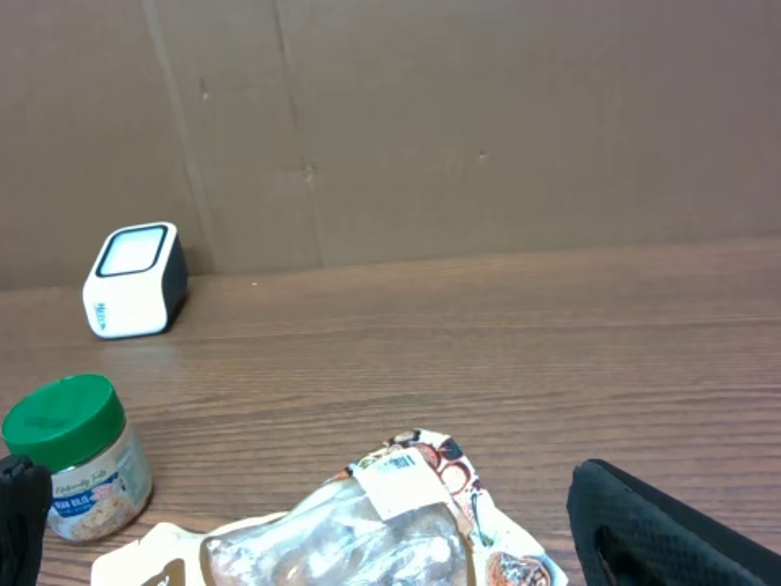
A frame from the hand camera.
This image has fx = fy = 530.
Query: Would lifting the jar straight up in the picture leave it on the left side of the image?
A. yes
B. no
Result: A. yes
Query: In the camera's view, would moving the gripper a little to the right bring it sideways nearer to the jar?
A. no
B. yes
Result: A. no
